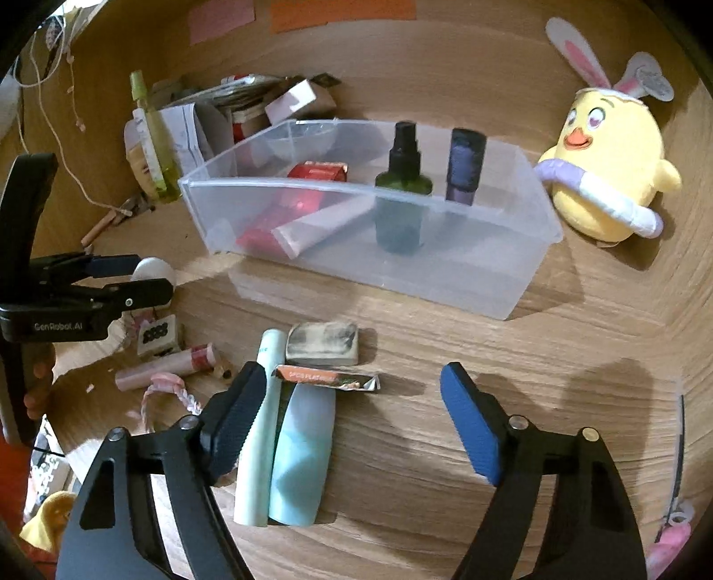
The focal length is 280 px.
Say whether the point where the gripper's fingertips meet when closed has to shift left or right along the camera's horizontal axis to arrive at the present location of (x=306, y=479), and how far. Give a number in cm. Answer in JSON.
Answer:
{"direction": "left", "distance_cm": 2.0}

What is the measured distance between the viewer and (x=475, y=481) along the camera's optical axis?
101 mm

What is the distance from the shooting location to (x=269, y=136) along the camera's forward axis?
0.814 ft

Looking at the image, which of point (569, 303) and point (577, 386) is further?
point (569, 303)

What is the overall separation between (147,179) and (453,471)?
496 millimetres

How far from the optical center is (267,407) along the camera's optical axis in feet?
0.406

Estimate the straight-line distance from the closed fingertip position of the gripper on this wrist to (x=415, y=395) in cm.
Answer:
3.7

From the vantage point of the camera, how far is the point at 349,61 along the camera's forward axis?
276mm

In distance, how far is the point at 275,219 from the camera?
6.87 inches

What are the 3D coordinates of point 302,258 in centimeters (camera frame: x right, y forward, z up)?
(-3.5, 19.7, 2.7)

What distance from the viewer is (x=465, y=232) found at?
5.00 inches

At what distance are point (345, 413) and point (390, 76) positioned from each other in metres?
0.387

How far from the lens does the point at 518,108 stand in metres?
0.246

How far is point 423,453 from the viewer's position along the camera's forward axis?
4.52 inches

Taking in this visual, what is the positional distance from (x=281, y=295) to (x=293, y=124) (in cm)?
20.9

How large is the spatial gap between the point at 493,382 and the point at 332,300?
115mm

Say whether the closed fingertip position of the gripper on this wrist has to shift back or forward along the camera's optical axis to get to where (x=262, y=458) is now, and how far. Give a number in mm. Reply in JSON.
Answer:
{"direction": "back", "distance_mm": 23}

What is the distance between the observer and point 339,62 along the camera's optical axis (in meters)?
0.281

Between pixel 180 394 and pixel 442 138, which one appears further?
pixel 442 138

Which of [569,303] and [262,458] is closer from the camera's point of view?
[262,458]

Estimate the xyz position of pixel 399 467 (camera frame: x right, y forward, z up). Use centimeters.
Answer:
(2.3, 11.1, -8.1)

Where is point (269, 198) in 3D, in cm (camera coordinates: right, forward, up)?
(-5.1, 16.0, 6.1)

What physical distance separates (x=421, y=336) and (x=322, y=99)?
0.317 m

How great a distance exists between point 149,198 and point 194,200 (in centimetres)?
26.9

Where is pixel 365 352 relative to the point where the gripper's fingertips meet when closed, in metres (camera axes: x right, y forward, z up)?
(0.007, 0.027, 0.004)

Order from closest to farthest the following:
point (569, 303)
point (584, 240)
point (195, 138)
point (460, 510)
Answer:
point (460, 510) < point (569, 303) < point (584, 240) < point (195, 138)

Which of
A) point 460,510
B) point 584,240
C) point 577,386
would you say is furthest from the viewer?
point 584,240
